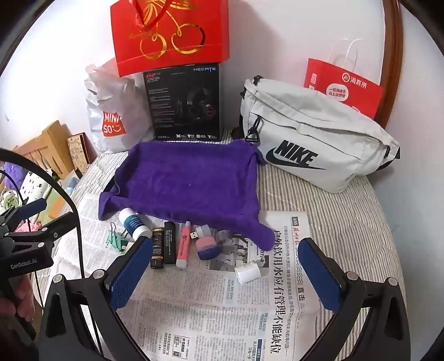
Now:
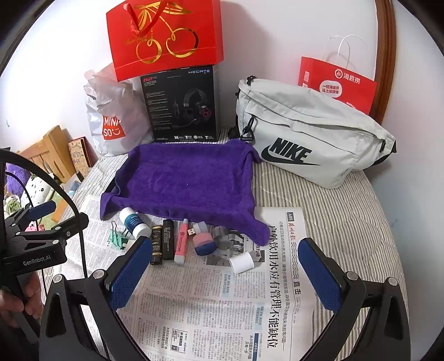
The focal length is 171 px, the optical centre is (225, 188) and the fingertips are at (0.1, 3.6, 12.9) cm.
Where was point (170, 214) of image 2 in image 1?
[171, 216]
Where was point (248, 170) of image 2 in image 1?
[252, 172]
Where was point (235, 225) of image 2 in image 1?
[239, 229]
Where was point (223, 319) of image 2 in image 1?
[226, 326]
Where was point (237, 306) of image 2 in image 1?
[241, 313]
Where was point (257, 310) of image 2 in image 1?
[261, 316]
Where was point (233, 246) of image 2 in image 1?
[237, 250]
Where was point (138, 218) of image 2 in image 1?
[138, 220]
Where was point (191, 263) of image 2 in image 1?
[194, 268]
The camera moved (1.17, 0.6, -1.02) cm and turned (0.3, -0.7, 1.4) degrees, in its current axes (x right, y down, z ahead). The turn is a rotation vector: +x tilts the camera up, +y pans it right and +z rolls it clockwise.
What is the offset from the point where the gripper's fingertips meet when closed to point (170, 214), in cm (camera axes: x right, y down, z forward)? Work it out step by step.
In image 1: (171, 216)
Lens distortion: small
With the camera's turn undone = (171, 216) rotated by (-0.3, 0.7, -1.4) degrees = (174, 218)
Parallax in x = 174 - 170 = 4 px, too small to triangulate
Depth ≈ 31.3 cm
Right of the camera ≈ -10.6 cm
Down from the camera ≈ 4.9 cm
Offset = (right, down, depth) - fingertips = (-10.6, 4.9, 31.3) - (0.1, 3.6, 12.9) = (-10.7, 1.3, 18.4) cm
Is that point where the fingertips would close? no
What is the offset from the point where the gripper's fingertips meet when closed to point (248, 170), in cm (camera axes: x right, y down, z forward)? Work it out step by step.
In image 1: (252, 172)
Lens distortion: small
With the camera's turn undone = (252, 172) rotated by (-0.3, 0.7, -1.4) degrees = (254, 172)
Parallax in x = 254 - 248 = 6 px, too small to triangulate
Depth ≈ 36.3 cm
Right of the camera = (x - centre x) · depth / focal length = (248 - 225) · 36.3 / 171 = 4.9 cm
Down from the camera = (y - centre y) · depth / focal length = (170 - 188) · 36.3 / 171 = -3.8 cm
Offset = (right, down, depth) - fingertips = (4.9, -3.8, 36.3) - (0.1, 3.6, 12.9) = (4.8, -7.4, 23.4) cm
Is that point where the fingertips would close? no
